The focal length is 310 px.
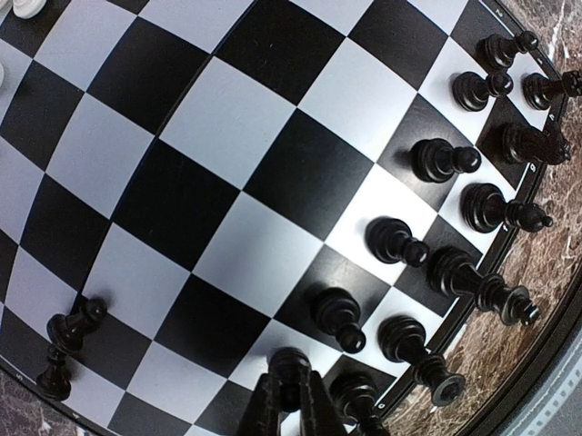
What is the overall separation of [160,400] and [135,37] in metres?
0.14

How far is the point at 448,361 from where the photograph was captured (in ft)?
0.45

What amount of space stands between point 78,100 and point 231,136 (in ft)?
0.18

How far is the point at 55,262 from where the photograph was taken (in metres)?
0.09

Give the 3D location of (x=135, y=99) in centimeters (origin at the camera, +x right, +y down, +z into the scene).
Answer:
(-4.8, -3.9, 8.8)

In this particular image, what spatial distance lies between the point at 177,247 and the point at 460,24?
138 millimetres

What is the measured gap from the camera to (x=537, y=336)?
0.15 meters

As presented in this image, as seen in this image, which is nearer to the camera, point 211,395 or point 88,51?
point 88,51

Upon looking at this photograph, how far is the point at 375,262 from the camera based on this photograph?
0.10 metres

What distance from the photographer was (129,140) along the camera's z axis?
0.09 metres

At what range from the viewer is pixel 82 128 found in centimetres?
8.7

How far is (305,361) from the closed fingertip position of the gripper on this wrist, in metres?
0.01

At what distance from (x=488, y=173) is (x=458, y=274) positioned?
43 millimetres

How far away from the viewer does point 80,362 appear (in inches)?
3.91

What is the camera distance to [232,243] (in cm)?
9.8

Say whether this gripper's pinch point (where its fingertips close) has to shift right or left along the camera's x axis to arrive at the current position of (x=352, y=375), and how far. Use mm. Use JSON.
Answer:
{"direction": "right", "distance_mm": 25}

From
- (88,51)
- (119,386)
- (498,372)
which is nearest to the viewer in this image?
(88,51)

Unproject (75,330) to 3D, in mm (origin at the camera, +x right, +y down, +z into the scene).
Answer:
(-72, 39, 87)

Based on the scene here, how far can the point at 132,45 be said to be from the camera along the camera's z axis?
0.09 metres

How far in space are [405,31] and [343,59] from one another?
0.03 m

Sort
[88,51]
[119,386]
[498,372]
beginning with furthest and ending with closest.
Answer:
[498,372] → [119,386] → [88,51]

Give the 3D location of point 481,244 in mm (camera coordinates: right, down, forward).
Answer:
(81, 10, 110)

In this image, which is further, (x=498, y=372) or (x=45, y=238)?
(x=498, y=372)

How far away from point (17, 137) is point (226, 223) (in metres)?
0.09

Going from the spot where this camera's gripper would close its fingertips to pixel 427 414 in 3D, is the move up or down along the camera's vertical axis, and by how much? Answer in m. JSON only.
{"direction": "down", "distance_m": 0.060}

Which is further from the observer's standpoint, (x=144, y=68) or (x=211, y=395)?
(x=211, y=395)

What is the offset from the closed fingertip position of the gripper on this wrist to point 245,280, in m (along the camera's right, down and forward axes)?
(-0.015, -0.034, 0.008)
